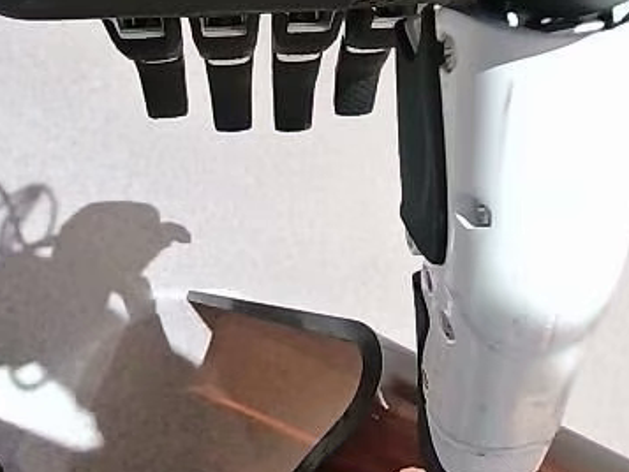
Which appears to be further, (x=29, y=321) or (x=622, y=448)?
(x=622, y=448)

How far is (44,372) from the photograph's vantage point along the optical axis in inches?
17.75

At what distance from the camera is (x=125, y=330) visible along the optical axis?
1.601ft

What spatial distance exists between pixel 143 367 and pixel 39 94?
263mm

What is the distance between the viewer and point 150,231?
0.517 metres

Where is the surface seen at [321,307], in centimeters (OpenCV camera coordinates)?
(0.6, 7.0, 58.8)

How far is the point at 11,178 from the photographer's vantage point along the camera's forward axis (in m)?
0.464

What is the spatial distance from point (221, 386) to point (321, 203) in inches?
8.44

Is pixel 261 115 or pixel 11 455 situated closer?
pixel 11 455

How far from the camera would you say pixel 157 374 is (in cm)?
49.3

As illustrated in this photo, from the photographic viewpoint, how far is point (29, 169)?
47.3 cm

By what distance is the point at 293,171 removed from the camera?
606 mm

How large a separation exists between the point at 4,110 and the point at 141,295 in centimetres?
20.6

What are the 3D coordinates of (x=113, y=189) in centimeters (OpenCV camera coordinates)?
(-18.5, -4.3, 50.7)

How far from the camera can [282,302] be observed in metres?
0.568

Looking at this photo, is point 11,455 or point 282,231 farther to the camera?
point 282,231

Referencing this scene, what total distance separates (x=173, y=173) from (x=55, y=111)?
0.403ft

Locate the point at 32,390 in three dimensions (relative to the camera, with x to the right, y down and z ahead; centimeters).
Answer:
(-22.1, 12.0, 44.4)

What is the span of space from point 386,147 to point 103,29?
344 mm

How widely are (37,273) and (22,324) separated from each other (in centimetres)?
4.2

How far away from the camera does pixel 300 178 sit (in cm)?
60.9
